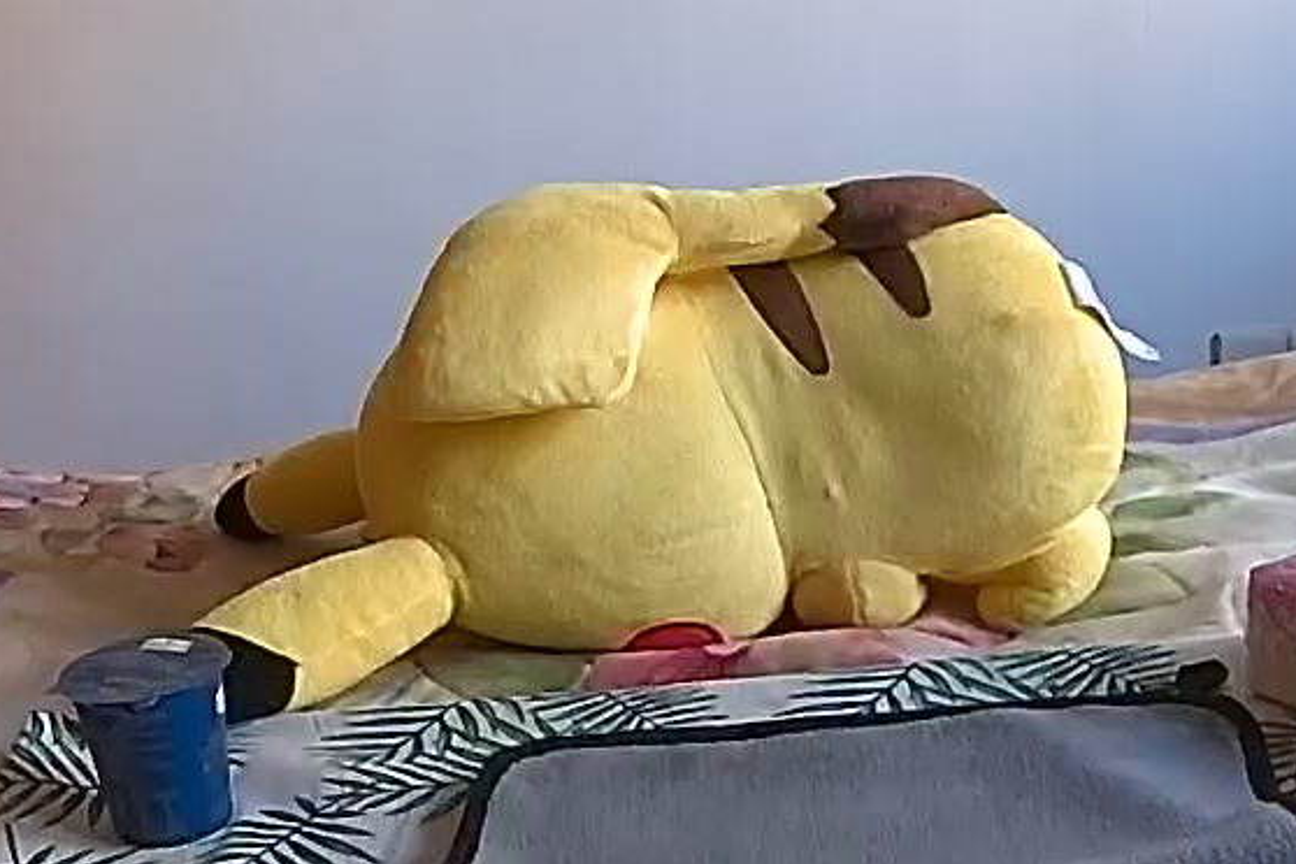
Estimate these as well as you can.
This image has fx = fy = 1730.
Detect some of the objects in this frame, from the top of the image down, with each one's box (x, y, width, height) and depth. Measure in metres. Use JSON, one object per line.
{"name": "yellow plush toy", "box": [204, 179, 922, 532], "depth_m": 0.798}
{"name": "blue can", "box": [58, 634, 174, 211], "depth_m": 0.596}

